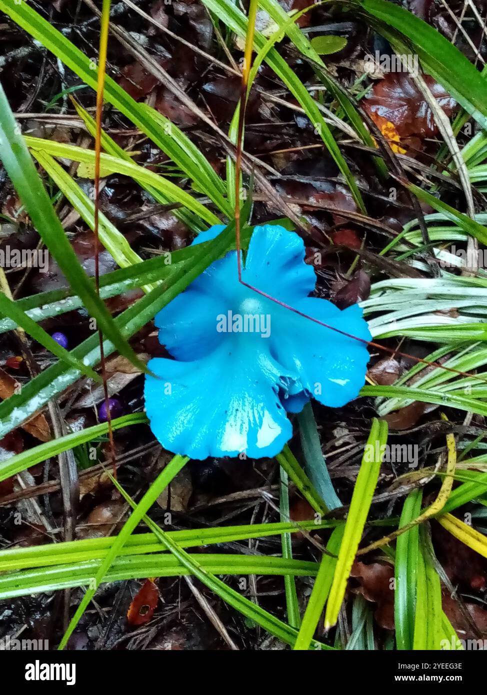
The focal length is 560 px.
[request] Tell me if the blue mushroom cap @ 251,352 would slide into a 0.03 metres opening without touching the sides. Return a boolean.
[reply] False
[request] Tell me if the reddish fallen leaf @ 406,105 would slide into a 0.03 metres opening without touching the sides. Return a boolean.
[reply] True
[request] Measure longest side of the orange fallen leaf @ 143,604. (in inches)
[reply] Roughly 0.4 inches.
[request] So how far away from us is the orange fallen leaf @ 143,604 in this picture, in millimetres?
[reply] Roughly 117 millimetres.
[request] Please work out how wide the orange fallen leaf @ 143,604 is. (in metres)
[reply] Roughly 0.005 metres.
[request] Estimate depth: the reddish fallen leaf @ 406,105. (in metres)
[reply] Roughly 0.133 metres.
